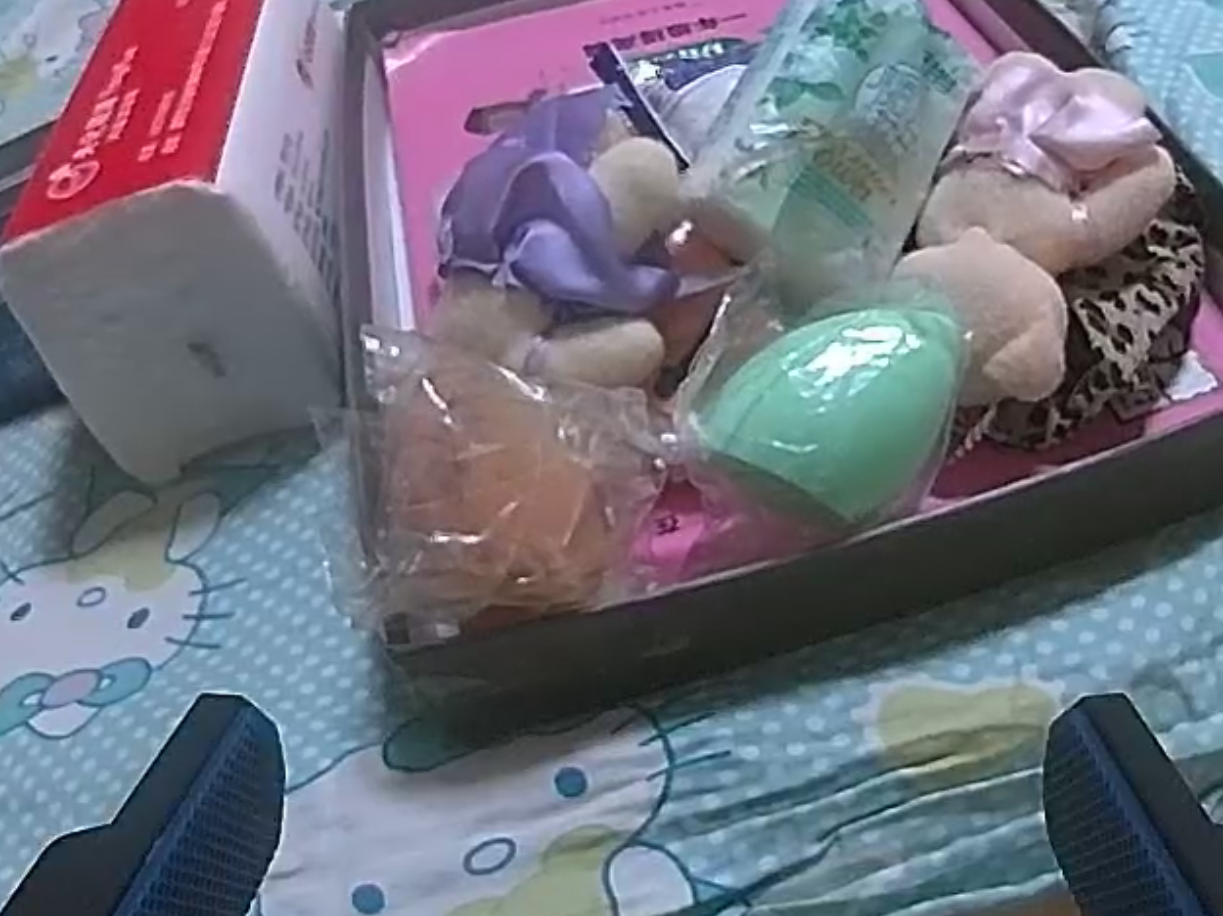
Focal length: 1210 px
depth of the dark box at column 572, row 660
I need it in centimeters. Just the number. 24.2
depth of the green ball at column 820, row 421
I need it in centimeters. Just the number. 23.0
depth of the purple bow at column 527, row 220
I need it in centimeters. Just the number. 26.6
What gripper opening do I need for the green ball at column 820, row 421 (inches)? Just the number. 2.0
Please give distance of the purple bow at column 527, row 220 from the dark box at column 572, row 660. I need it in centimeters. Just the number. 9.7
